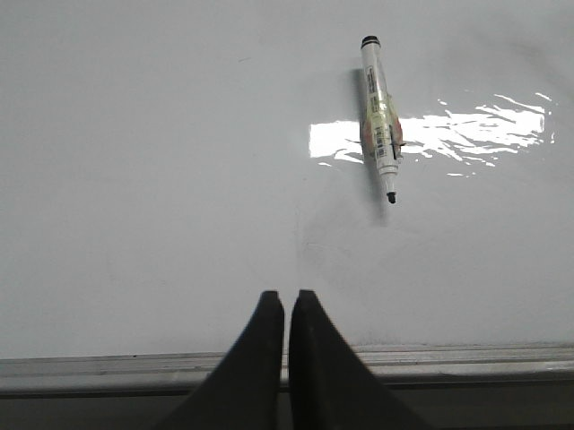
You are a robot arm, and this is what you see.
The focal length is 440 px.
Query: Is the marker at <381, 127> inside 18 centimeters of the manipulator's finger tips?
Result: No.
